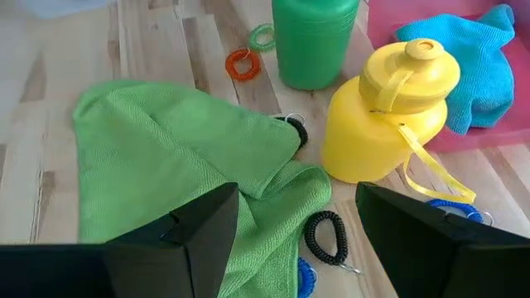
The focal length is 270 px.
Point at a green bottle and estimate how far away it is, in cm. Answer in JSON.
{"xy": [315, 37], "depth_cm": 25.3}
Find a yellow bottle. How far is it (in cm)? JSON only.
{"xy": [387, 112], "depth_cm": 16.5}
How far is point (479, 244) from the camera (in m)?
0.056
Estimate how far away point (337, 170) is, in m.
0.262
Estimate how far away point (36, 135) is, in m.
0.354
